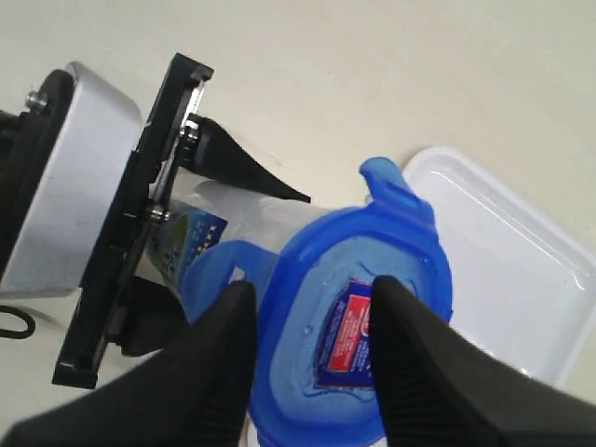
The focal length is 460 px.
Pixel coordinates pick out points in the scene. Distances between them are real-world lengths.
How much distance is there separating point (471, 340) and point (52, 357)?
296mm

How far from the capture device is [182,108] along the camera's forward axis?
180 mm

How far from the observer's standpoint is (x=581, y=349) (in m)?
0.38

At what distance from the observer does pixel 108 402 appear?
63 mm

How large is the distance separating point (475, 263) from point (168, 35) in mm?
285

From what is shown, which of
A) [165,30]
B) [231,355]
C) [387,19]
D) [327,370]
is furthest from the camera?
[387,19]

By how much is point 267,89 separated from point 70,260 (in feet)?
0.71

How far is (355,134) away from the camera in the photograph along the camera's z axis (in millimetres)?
349

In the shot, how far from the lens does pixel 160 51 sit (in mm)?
321

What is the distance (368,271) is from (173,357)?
6.5cm

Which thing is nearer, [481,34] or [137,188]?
[137,188]

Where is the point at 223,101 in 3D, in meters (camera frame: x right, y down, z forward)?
(-0.053, -0.074, 0.328)

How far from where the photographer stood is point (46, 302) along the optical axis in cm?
29.3

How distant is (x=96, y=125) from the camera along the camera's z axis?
0.484 feet

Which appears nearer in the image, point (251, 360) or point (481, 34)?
point (251, 360)

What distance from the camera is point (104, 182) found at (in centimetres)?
15.1

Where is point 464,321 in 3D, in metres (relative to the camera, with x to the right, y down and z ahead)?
(0.129, 0.090, 0.356)

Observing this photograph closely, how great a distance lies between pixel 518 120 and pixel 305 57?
7.24 inches

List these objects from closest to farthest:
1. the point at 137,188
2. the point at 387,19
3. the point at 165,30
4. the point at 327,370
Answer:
the point at 327,370, the point at 137,188, the point at 165,30, the point at 387,19

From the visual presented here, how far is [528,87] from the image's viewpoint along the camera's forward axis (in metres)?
0.39

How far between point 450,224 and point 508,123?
101mm

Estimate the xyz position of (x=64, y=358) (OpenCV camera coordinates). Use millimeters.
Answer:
(-90, 60, 180)
